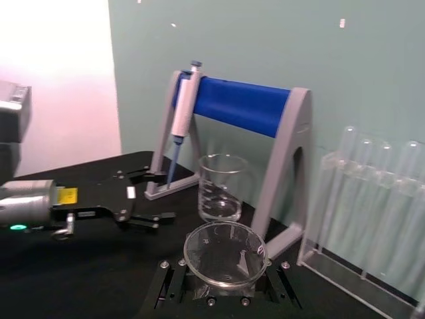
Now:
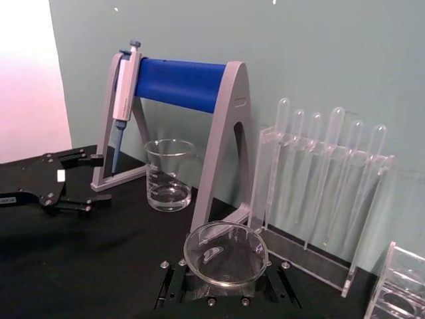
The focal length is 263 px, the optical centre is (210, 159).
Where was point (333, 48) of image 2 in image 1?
[407, 75]
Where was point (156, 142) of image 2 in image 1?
[209, 156]
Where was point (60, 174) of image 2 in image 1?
[129, 191]
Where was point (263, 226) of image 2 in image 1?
[316, 249]
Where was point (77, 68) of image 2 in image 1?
[132, 78]
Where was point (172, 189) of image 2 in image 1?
[222, 202]
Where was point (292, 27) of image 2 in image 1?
[361, 52]
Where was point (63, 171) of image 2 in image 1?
[132, 187]
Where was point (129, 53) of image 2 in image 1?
[191, 73]
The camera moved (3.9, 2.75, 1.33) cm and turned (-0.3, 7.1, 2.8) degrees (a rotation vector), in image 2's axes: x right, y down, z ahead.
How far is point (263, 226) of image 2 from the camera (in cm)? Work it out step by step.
Match in image 1: (316, 249)
Lens distortion: small
Corrected for the turn = (316, 249) rotated by (0.3, -7.1, -2.8) degrees = (284, 240)
Shift in x = 284 - 263 = 21 px
Pixels from centre = 284 - 210 = 74 px
Depth = (focal length * move right - pixels from centre * move ahead) / shift = (263 * 3.9 - 74 * 1.33) / 21 = (1025.7 - 98.42) / 21 = 927.28 / 21 = 44.2 cm
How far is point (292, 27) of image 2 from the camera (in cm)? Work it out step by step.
Match in image 1: (361, 52)
Lens distortion: small
Corrected for the turn = (361, 52) rotated by (0.3, -7.1, -2.8) degrees = (316, 51)
Shift in x = 316 - 292 = 24 px
Pixels from centre = 316 - 210 = 106 px
Depth = (focal length * move right - pixels from centre * move ahead) / shift = (263 * 3.9 - 106 * 1.33) / 24 = (1025.7 - 140.98) / 24 = 884.72 / 24 = 36.9 cm
